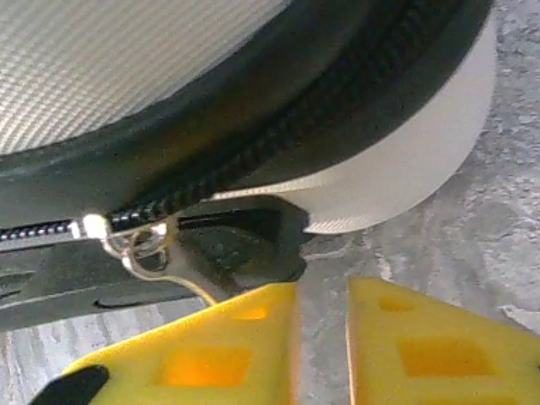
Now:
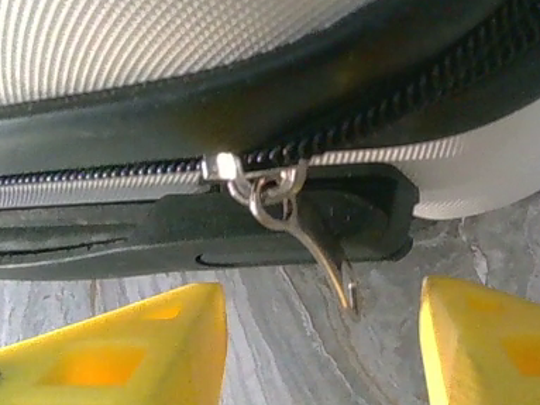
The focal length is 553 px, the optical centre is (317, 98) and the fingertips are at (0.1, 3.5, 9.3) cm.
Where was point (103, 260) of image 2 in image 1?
out of view
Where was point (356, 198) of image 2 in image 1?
[243, 232]
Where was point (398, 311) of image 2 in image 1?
[313, 320]
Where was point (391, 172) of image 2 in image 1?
[275, 203]
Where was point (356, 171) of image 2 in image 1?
[240, 205]
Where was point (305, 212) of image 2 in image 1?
[188, 258]
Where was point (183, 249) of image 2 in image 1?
[78, 297]
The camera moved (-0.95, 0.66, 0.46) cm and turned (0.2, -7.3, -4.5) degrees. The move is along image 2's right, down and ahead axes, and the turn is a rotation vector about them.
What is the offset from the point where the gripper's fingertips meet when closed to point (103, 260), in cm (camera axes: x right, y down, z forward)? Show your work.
Match in image 1: out of view, so can't triangulate
Depth ≈ 10.2 cm
Right of the camera = (x - centre x) * depth / focal length = (103 - 317) * 10.2 / 553 = -3.9 cm
Down from the camera = (y - centre y) * depth / focal length = (260 - 98) * 10.2 / 553 = 3.0 cm
From the fingertips = (right, down, depth) - fingertips = (-3.9, 3.0, 10.2) - (0.1, 3.5, 9.3) = (-4.0, -0.5, 0.9) cm
If I closed now, would that point be between the fingertips? maybe
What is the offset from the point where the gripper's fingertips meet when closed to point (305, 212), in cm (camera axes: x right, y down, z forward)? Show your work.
Match in image 1: (188, 258)
Lens distortion: small
Corrected for the turn = (188, 258) rotated by (-0.2, 7.3, 4.5) degrees = (249, 249)
Disparity in x = 249 - 305 = -56 px
Pixels from centre = 249 - 317 = -68 px
Depth = (focal length * move right - pixels from centre * move ahead) / disparity = (553 * (-0.95) - (-68) * 0.46) / (-56) = (-525.35 - (-31.28)) / (-56) = -494.07 / (-56) = 8.8 cm
Right of the camera = (x - centre x) * depth / focal length = (305 - 317) * 8.8 / 553 = -0.2 cm
Down from the camera = (y - centre y) * depth / focal length = (212 - 98) * 8.8 / 553 = 1.8 cm
From the fingertips = (right, down, depth) - fingertips = (-0.2, 1.8, 8.8) - (0.1, 3.5, 9.3) = (-0.3, -1.7, -0.5) cm
If I closed now, would that point be between the fingertips? maybe
